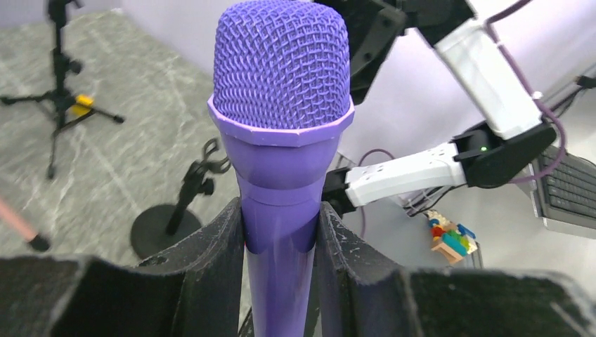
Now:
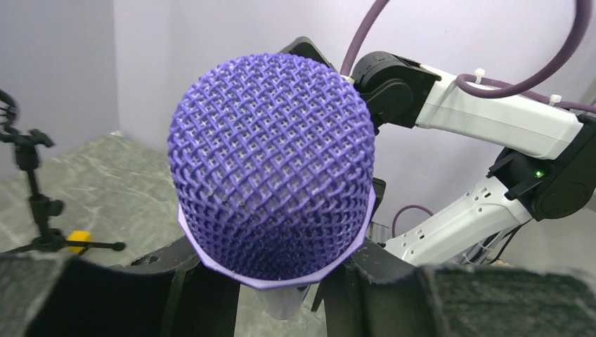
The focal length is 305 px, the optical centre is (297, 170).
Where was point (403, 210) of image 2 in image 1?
[372, 151]
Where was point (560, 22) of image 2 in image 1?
[556, 16]
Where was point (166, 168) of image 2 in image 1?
[165, 60]
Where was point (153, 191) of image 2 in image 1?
[152, 78]
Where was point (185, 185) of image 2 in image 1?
moved
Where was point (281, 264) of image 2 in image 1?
moved
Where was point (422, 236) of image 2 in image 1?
[379, 170]
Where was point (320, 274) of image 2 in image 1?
moved
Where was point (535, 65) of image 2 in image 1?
[522, 51]
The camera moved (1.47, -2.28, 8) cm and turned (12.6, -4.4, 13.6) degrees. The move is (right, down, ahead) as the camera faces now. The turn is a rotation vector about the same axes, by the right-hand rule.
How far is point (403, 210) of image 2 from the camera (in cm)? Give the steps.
Same point in image 1: (372, 151)
Lens distortion: small
With the camera's turn undone = (372, 151) rotated by (-12.6, 4.4, -13.6) degrees = (399, 198)
Shift in y = 198 - 210 = -12 px
Pixels from centre = 198 - 170 = 28 px
Depth = (focal length * move down - pixels from centre * move ahead) / shift = (305 * (-2.28) - 28 * 8) / (-12) = (-695.4 - 224) / (-12) = -919.4 / (-12) = 76.6 cm
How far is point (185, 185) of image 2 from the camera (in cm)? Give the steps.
Same point in image 1: it moved, so can't triangulate
Depth ≈ 5.8 cm
